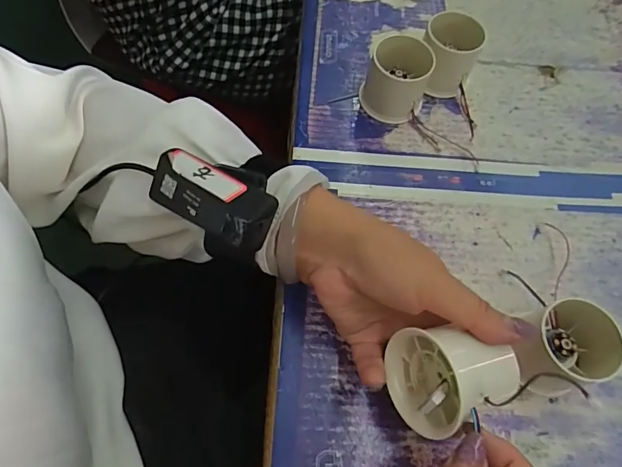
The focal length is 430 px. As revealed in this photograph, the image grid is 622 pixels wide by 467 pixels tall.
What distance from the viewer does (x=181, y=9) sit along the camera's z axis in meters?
0.570

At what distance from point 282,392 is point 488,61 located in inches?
14.20

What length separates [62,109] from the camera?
27.1 cm

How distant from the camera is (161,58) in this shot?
1.934ft

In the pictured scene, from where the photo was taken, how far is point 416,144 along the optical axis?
37.5cm

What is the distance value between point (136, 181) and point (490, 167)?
0.281 m

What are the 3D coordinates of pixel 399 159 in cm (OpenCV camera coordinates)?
(7.6, -6.3, 36.6)

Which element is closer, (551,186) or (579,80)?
(551,186)

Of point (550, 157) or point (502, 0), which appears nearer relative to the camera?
point (550, 157)

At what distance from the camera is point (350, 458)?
0.267 m

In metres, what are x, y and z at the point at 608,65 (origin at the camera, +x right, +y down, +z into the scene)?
(0.296, -0.167, 0.427)

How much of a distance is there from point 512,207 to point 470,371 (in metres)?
0.170

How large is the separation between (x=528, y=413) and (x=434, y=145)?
21.8cm

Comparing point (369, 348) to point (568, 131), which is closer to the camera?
point (369, 348)

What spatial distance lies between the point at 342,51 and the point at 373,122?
0.085 meters

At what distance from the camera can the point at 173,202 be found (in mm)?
233

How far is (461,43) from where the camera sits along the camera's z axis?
367mm

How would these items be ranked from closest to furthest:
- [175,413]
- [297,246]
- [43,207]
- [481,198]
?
[297,246], [43,207], [481,198], [175,413]

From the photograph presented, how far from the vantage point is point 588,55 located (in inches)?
17.00

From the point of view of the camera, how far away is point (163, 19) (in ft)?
1.871

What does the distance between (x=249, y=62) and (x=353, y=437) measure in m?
0.504

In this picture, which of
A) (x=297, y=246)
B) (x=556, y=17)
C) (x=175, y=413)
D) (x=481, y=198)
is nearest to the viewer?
(x=297, y=246)

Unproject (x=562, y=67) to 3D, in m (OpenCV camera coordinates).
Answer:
(0.244, -0.161, 0.418)
